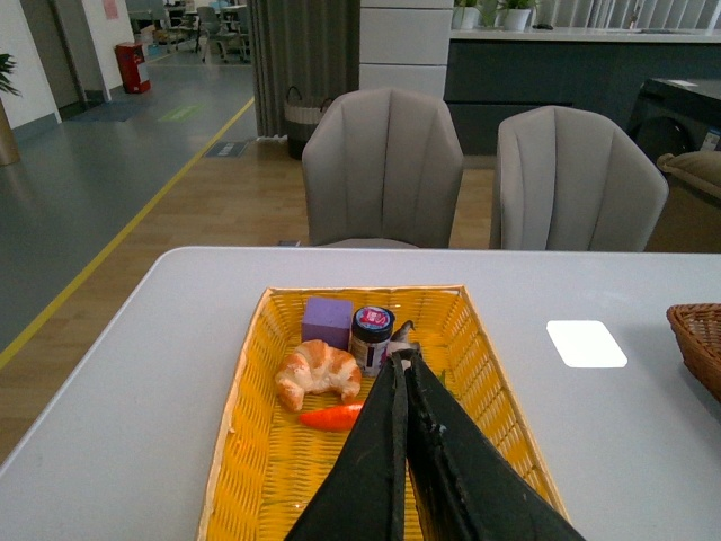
Operator: Judging by the image, which way, down or up, should the yellow tray near [272, 462] go to reach the jar near [372, 329]? Return JSON.
Robot: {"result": "up"}
Operator: which way does the purple block near [329, 316] move in the image to get to the yellow tray near [272, 462], up or down? Return JSON.
Robot: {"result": "down"}
Operator: is the jar near [372, 329] less than 2 cm across
Return JSON.
Robot: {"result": false}
Operator: Regarding the picture, is the yellow tray near [272, 462] down or up from the croissant near [317, 369]? Return JSON.
Robot: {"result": "down"}
